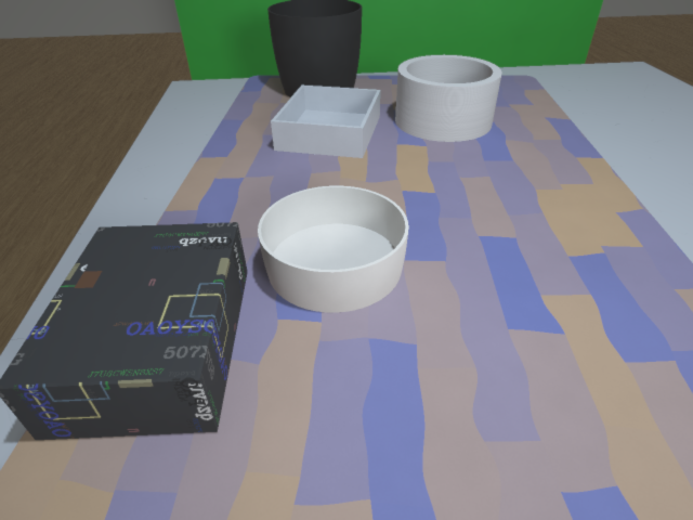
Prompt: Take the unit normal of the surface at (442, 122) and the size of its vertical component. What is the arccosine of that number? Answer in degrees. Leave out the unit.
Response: 90

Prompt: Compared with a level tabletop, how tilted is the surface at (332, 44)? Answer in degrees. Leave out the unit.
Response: 87

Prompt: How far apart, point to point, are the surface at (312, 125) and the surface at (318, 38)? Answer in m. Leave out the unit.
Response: 0.12

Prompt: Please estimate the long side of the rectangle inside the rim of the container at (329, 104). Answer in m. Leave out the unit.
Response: 0.08

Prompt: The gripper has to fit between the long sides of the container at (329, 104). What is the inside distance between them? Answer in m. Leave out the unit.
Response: 0.07

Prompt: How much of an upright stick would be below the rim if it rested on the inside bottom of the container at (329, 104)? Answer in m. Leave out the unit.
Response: 0.02

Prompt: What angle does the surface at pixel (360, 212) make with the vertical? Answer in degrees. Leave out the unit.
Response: 4

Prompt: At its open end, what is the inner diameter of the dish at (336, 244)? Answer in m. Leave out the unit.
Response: 0.08

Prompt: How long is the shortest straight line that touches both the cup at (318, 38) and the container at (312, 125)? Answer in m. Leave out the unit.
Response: 0.02

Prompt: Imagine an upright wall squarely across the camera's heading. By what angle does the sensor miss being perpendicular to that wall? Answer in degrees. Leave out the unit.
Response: 51

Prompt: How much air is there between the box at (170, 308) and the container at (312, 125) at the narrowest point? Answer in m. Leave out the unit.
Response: 0.16

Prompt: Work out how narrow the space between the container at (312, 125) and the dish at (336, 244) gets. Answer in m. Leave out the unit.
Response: 0.10

